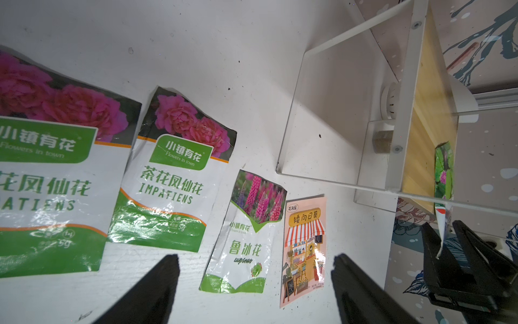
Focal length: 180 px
Can I get the width of the seed bag at <184, 144>? approx. 9.6 cm
What's the distance from my viewpoint to the seed bag at <184, 144>? approx. 19.8 cm
